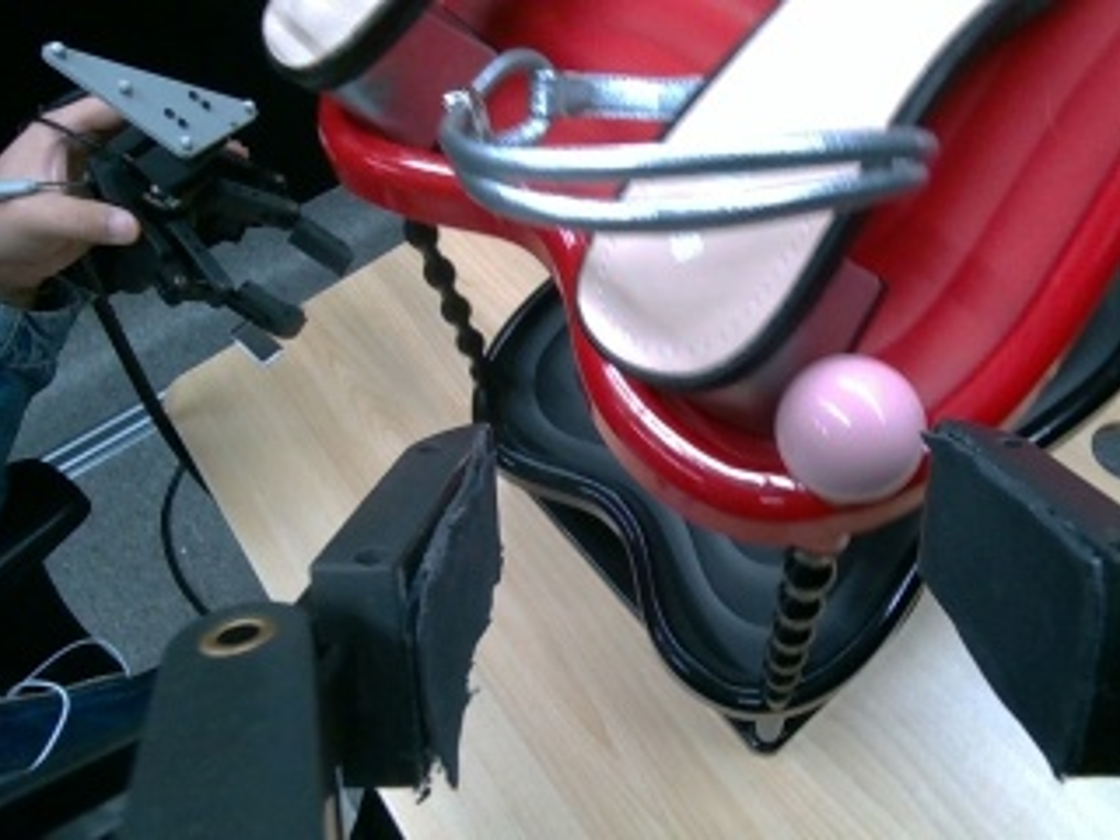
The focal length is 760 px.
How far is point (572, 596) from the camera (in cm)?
50.0
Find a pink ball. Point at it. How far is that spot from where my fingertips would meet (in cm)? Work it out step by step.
Where the fingertips would meet: at (709, 464), depth ≈ 11.2 cm
Pink ball: at (848, 414), depth ≈ 15.1 cm
Forward = object depth - fingertip depth = 15.1 - 11.2 = 3.9 cm
Right of the fingertips ≈ 3.1 cm
Down from the fingertips ≈ -0.7 cm
Straight-line distance = √(forward² + right² + down²) = √(3.9² + 3.1² + (-0.7)²) = 5.0 cm
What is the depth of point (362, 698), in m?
0.069
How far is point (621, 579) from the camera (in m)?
0.488
